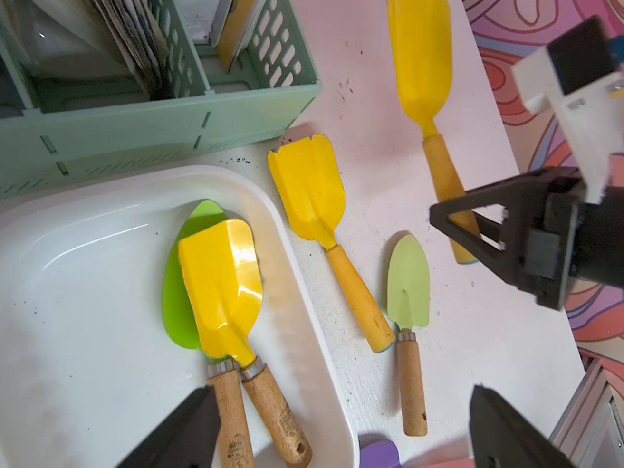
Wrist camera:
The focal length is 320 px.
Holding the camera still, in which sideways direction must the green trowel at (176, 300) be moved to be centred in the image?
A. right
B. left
A. right

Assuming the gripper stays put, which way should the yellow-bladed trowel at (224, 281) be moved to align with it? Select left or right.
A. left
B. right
B. right

